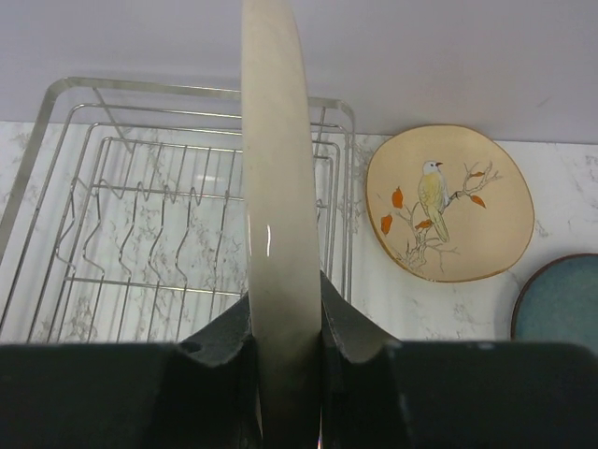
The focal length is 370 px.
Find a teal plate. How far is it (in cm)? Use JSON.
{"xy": [557, 301], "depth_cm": 41.1}
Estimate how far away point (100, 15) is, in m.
0.309
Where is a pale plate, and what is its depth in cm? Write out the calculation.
Position in the image: (453, 219)
Edge pixels: (370, 219), (527, 187)
Size in the image = √((527 − 370)² + (219 − 187)²) = 160 px
Real size ≈ 19.8 cm
Distance = focal length × real size / size in the image = 370 × 19.8 / 160 = 45.8 cm
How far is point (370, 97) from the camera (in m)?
0.412
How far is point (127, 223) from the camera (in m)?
0.436
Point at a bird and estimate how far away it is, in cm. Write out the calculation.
Position in the image: (433, 192)
Edge pixels: (426, 162), (443, 242)
Size in the image = √((443 − 426)² + (242 − 162)²) = 82 px
Real size ≈ 10.3 cm
Distance = focal length × real size / size in the image = 370 × 10.3 / 82 = 46.5 cm
